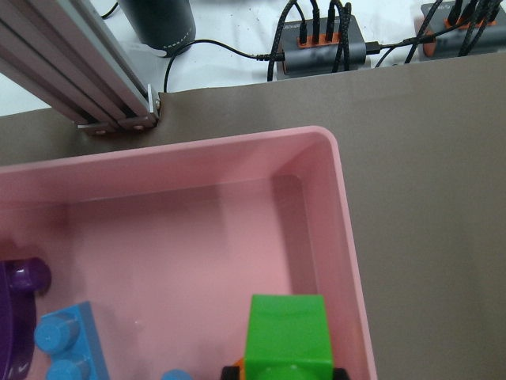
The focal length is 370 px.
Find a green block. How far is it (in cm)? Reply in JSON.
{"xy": [286, 336], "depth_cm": 15.0}
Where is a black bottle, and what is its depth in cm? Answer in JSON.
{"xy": [159, 19], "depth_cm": 39.4}
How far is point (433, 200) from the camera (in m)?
0.32
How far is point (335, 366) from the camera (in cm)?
28.6
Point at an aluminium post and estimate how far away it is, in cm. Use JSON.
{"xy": [88, 71], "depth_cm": 23.1}
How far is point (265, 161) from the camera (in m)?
0.27
